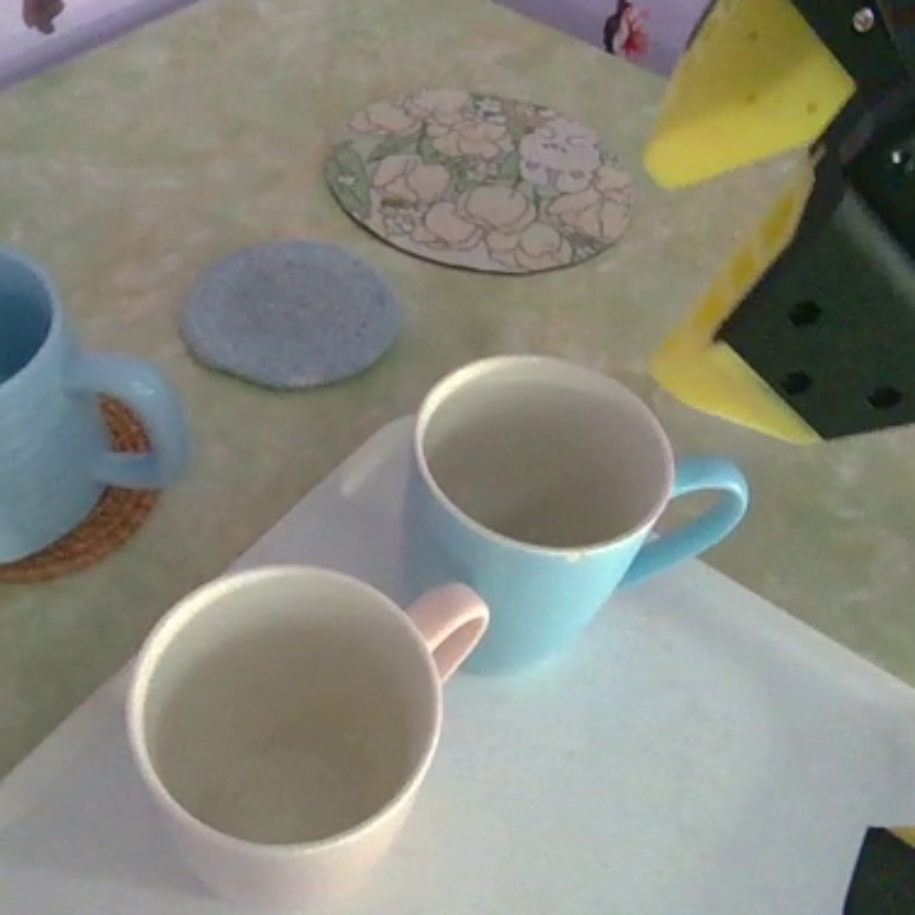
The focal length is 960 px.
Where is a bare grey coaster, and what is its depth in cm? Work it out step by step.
Position in the image: (290, 317)
Edge pixels: (183, 315), (402, 315)
Apparent size = 402 − 183 = 219 px
Physical size ≈ 10.9 cm
Depth = focal length × physical size / apparent size = 960 × 10.9 / 219 = 47.8 cm
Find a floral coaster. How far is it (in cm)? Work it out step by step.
Position in the image: (463, 178)
Edge pixels: (328, 154), (630, 209)
Apparent size = √((630 − 328)² + (209 − 154)²) = 307 px
Physical size ≈ 18.1 cm
Depth = focal length × physical size / apparent size = 960 × 18.1 / 307 = 56.6 cm
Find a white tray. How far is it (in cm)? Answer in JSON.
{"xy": [599, 913], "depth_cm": 31.9}
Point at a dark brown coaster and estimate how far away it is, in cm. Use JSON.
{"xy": [122, 512], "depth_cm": 40.0}
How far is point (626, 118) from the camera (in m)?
0.623
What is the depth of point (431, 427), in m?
0.316
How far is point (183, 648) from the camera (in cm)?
26.6
